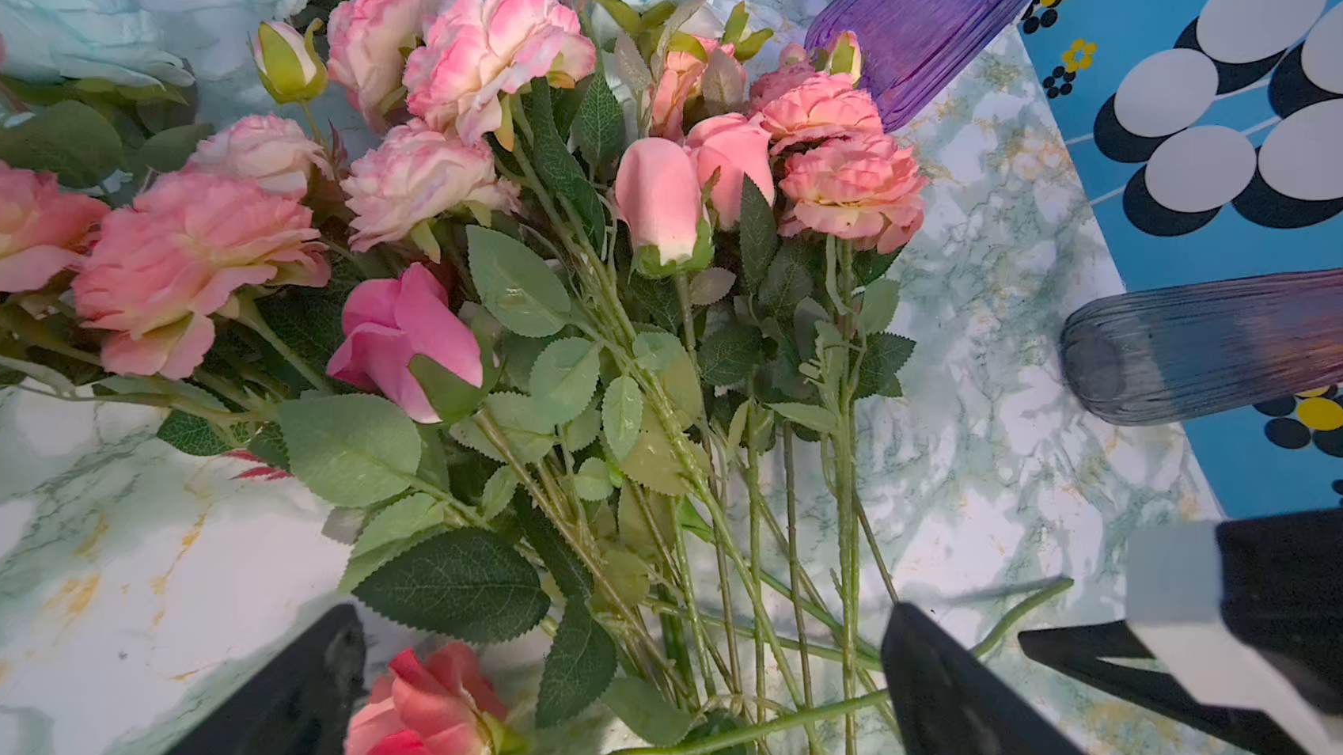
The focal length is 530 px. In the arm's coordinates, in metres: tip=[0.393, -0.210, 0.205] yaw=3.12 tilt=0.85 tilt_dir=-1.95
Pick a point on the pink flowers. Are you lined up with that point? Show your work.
Pink flowers: at (181, 255)
Spot straight below the gripper: (493, 571)
Error right in the picture ≈ -0.110 m
Error up in the picture ≈ 0.092 m
Picture right, in the arm's axes = (cos(yaw), sin(yaw)) = (cos(3.12), sin(3.12)) = (-1.000, 0.022)
Picture up, in the arm's axes = (-sin(yaw), cos(yaw)) = (-0.022, -1.000)
Move = error right × picture right + error up × picture up = -0.110 × (-1.000, 0.022) + 0.092 × (-0.022, -1.000) = (0.108, -0.094) m
New position = tip + move = (0.393, -0.210) + (0.108, -0.094) = (0.501, -0.304) m
Distance to move = √(0.108² + (-0.094)²) = 0.143 m
Lined up (within 0.02 m)? 0.143 ≥ 0.02, so no
